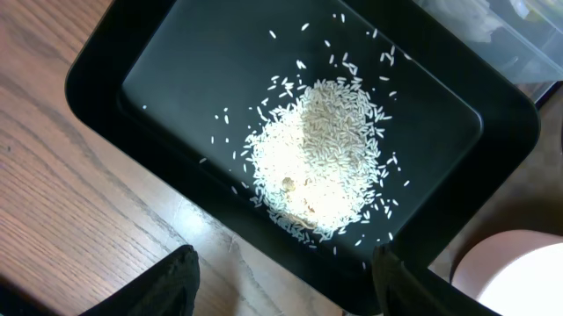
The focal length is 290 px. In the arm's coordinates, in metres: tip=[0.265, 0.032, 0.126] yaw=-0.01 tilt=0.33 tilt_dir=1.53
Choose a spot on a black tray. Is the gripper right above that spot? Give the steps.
Black tray: pixel (190, 68)
Where the gripper would land: (281, 180)
Offset right in the picture: about -0.070 m
Offset up in the picture: about 0.086 m
Picture right, in the arm's axes = (cos(yaw), sin(yaw)) = (cos(-0.01), sin(-0.01)) = (1.000, -0.010)
Picture up, in the arm's axes = (-sin(yaw), cos(yaw)) = (0.010, 1.000)
Move = offset right * picture right + offset up * picture up = -0.070 * (1.000, -0.010) + 0.086 * (0.010, 1.000) = (-0.069, 0.087) m
Goal = tip + move = (0.265, 0.032) + (-0.069, 0.087) = (0.196, 0.119) m
Length of the move = sqrt((-0.069)^2 + 0.087^2) = 0.111 m
Lined up (within 0.02 m)? 0.111 >= 0.02, so no
